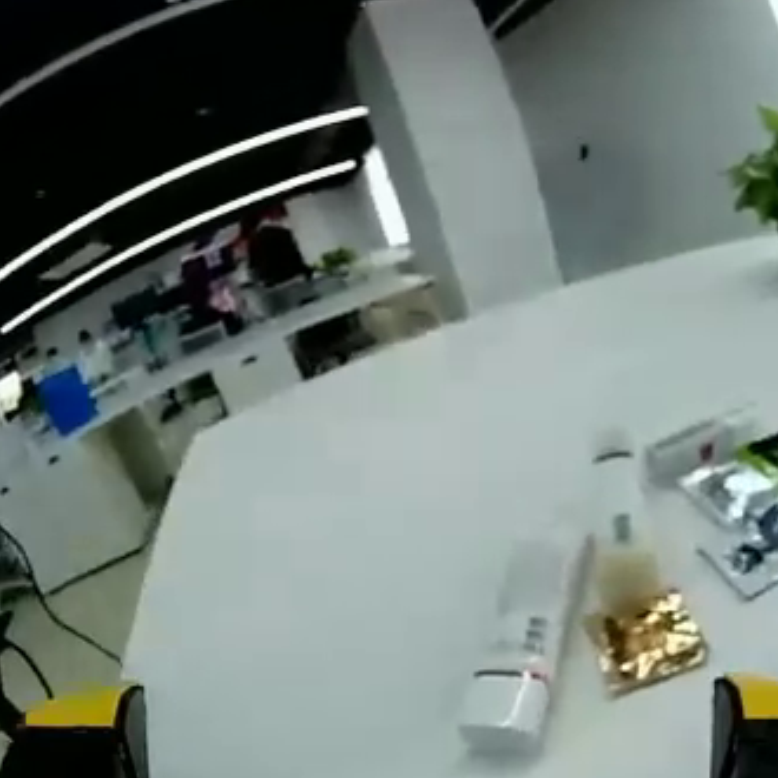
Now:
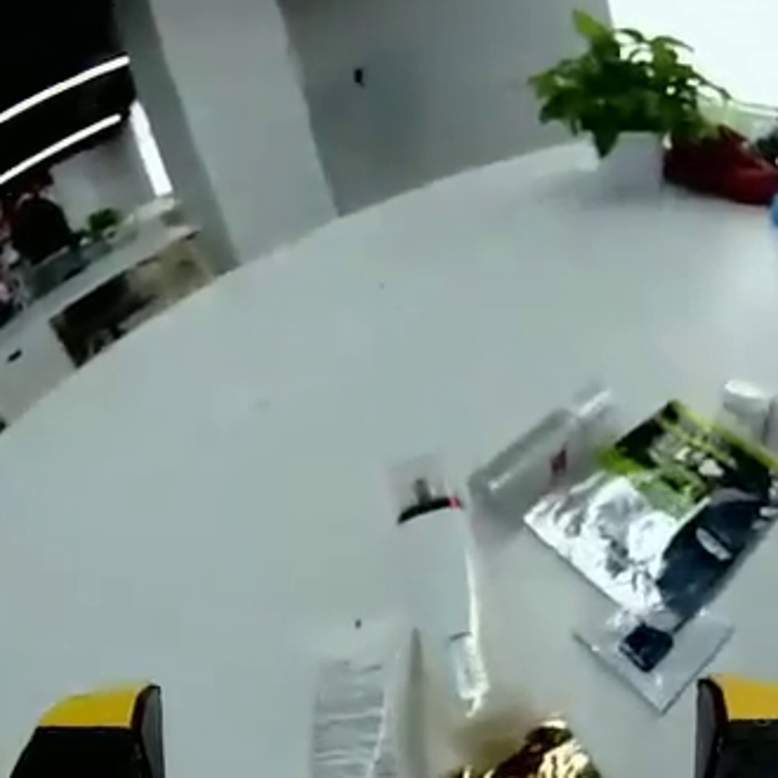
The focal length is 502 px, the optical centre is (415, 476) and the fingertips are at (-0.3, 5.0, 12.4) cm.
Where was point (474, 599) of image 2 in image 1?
[635, 510]
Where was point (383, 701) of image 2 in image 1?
[560, 563]
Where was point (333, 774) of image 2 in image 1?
[515, 594]
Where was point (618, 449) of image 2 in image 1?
[751, 448]
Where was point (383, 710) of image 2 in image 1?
[559, 568]
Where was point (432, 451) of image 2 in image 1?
[622, 426]
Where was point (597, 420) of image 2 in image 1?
[740, 430]
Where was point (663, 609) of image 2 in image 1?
[760, 539]
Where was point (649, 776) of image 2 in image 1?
[731, 638]
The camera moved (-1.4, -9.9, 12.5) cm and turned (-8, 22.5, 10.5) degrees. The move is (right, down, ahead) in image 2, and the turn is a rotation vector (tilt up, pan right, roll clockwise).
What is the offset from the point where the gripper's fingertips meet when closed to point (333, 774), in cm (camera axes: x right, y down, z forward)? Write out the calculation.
In image 1: (515, 594)
Lens distortion: too large to triangulate
Depth ≈ 18.2 cm
Right of the camera ≈ -3.4 cm
Down from the camera ≈ 12.5 cm
From the fingertips = (right, down, depth) - fingertips = (-3.4, 12.5, 18.2) - (-0.3, 5.0, 12.4) = (-3.1, 7.5, 5.8) cm
Is that point where the fingertips would close? no
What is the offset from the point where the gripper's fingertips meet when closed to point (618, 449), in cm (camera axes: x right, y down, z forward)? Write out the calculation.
In image 1: (751, 448)
Lens distortion: too large to triangulate
Depth ≈ 30.5 cm
Right of the camera ≈ 13.1 cm
Down from the camera ≈ -1.7 cm
From the fingertips = (right, down, depth) - fingertips = (13.1, -1.7, 30.5) - (-0.3, 5.0, 12.4) = (13.4, -6.7, 18.1) cm
Is that point where the fingertips would close? no
